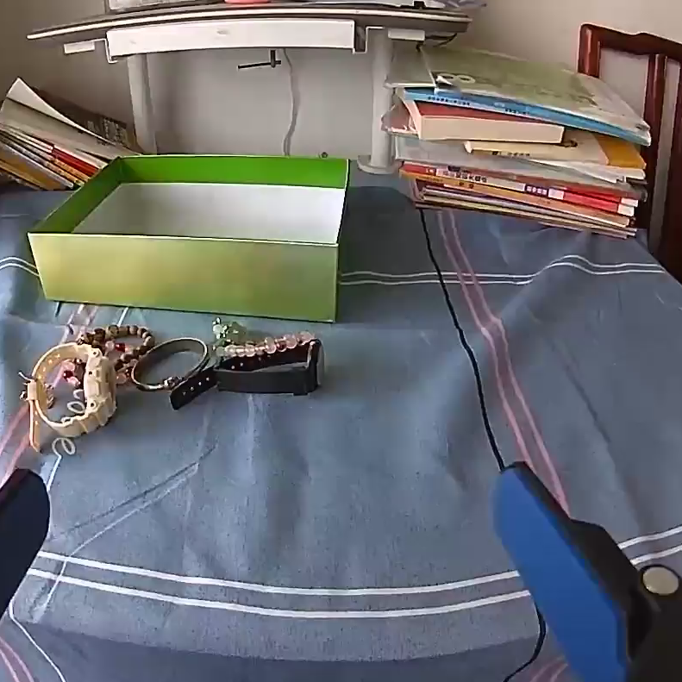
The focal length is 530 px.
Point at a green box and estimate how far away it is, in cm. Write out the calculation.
Position in the image: (235, 208)
Endpoints: (39, 222), (338, 240)
Span in pixels = √((338 − 39)² + (240 − 222)²) = 300 px
Physical span ≈ 30.3 cm
Distance = focal length × physical span ÷ span in pixels = 530 × 30.3 ÷ 300 = 53.5 cm
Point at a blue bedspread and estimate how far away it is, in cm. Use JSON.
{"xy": [259, 578], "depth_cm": 25.9}
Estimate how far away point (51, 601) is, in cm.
24.2
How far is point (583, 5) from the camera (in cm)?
61.1
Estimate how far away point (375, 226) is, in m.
0.58
